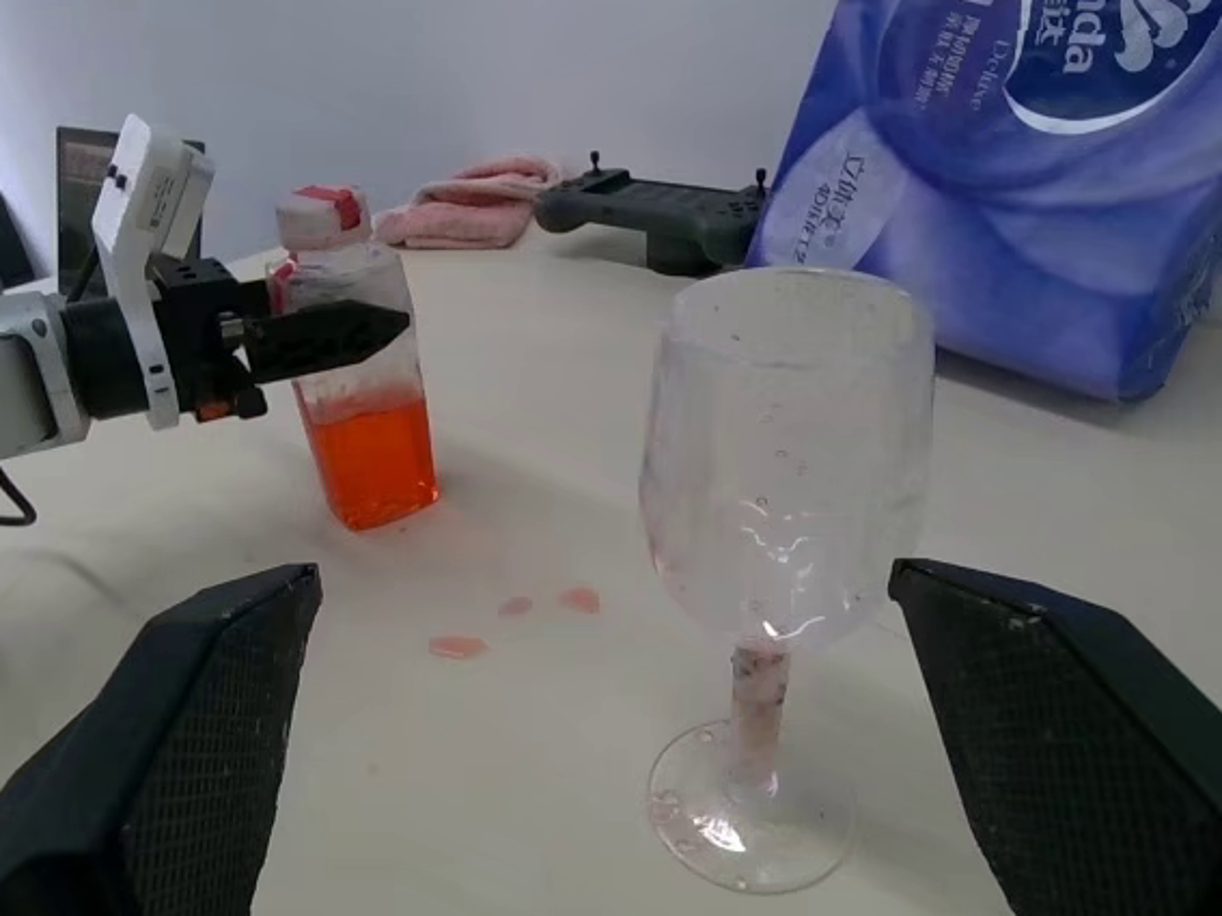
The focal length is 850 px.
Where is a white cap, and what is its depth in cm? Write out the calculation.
Position in the image: (320, 218)
Endpoints: (279, 222), (367, 212)
Size in pixels = √((367 - 279)² + (222 - 212)²) = 89 px
Physical size ≈ 4.0 cm
Distance from the camera = focal length · physical size / size in pixels = 850 · 4.0 / 89 = 38.2 cm
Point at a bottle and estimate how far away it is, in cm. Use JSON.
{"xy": [367, 408], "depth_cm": 41.5}
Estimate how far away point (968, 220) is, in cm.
49.6
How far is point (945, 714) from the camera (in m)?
0.092
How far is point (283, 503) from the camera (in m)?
0.478
